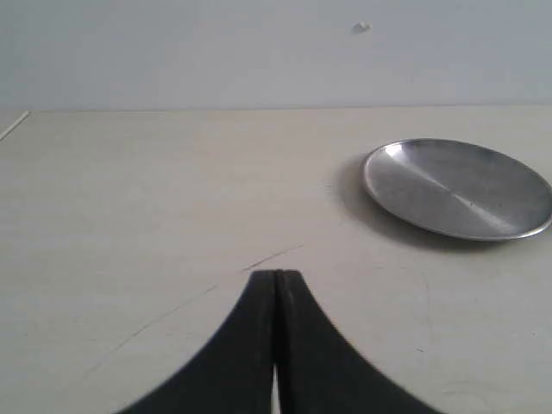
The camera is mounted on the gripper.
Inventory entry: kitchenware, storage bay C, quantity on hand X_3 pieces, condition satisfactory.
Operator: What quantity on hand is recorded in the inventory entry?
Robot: X_3 pieces
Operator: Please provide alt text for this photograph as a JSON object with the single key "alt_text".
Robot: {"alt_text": "A round silver metal plate on a pale, scuffed tabletop, with dark gripper fingers at the bottom edge."}
Operator: Compare the depth of the spot at column 212, row 57 and the plate at pixel column 456, row 187; which is closer to the camera?
Robot: The plate at pixel column 456, row 187.
Operator: Report the depth value at the tabletop at pixel column 172, row 310. I need it in cm.
Robot: 33.8 centimetres from the camera.
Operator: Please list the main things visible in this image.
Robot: Metal plate, tabletop, wall, dark gripper fingers
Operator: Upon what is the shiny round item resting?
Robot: On the pale tabletop
